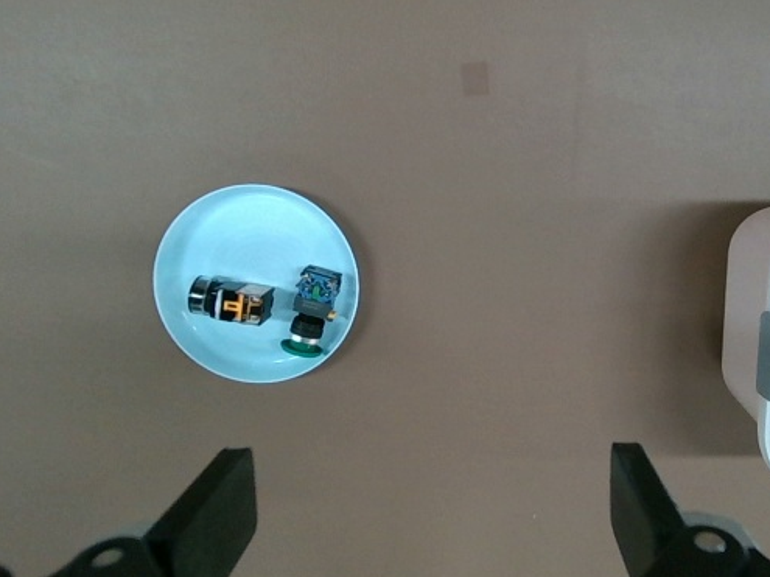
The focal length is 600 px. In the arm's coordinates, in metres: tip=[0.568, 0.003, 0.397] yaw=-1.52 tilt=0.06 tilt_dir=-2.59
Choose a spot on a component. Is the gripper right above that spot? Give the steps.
Component: pixel (223, 299)
Where the gripper would land: (451, 235)
Offset right in the picture ≈ -0.201 m
Offset up in the picture ≈ -0.046 m
Picture right, in the arm's axes = (cos(yaw), sin(yaw)) = (cos(-1.52), sin(-1.52)) = (0.051, -0.999)
Picture up, in the arm's axes = (-sin(yaw), cos(yaw)) = (0.999, 0.051)
Move = offset right × picture right + offset up × picture up = -0.201 × (0.051, -0.999) + (-0.046) × (0.999, 0.051) = (-0.056, 0.198) m
New position = tip + move = (0.568, 0.003) + (-0.056, 0.198) = (0.512, 0.201) m
Distance to move = √((-0.056)² + 0.198²) = 0.206 m
Lined up (within 0.02 m)? 0.206 ≥ 0.02, so no
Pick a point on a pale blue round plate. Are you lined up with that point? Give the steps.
Pale blue round plate: pixel (257, 234)
Where the gripper would land: (451, 235)
Offset right in the picture ≈ -0.180 m
Offset up in the picture ≈ 0.006 m
Picture right, in the arm's axes = (cos(yaw), sin(yaw)) = (cos(-1.52), sin(-1.52)) = (0.051, -0.999)
Picture up, in the arm's axes = (-sin(yaw), cos(yaw)) = (0.999, 0.051)
Move = offset right × picture right + offset up × picture up = -0.180 × (0.051, -0.999) + 0.006 × (0.999, 0.051) = (-0.003, 0.180) m
New position = tip + move = (0.568, 0.003) + (-0.003, 0.180) = (0.565, 0.183) m
Distance to move = √((-0.003)² + 0.180²) = 0.180 m
Lined up (within 0.02 m)? 0.180 ≥ 0.02, so no
